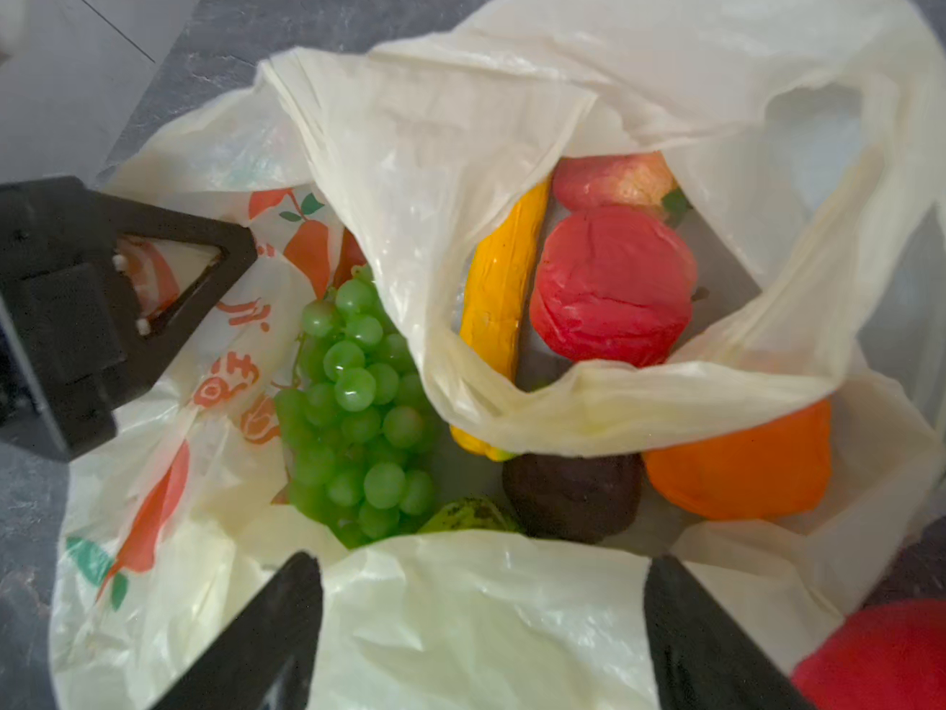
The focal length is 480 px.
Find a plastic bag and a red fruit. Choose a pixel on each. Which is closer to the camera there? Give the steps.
Plastic bag: at (560, 83), depth ~ 12.7 cm
Red fruit: at (617, 267), depth ~ 19.9 cm
Compare the depths: 12.7 < 19.9
Closer to the camera: plastic bag
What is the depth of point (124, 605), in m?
0.15
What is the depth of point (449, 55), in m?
0.13
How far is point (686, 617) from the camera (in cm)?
7.4
